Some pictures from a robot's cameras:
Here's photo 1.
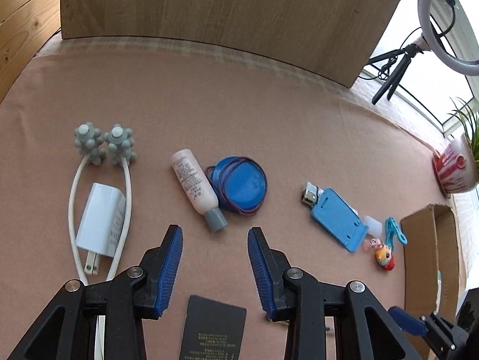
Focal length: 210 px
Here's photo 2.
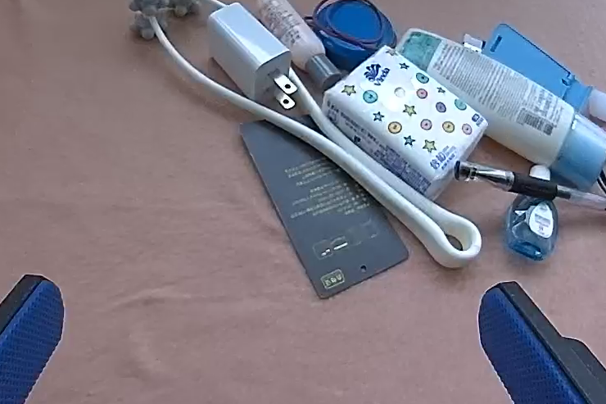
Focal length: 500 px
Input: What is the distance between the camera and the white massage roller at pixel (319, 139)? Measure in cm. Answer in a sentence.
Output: Measured from the camera, the white massage roller at pixel (319, 139) is 26.2 centimeters away.
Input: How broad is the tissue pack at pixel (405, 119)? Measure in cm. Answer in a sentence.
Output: A gripper closing on the tissue pack at pixel (405, 119) needs an opening of about 7.5 centimeters.
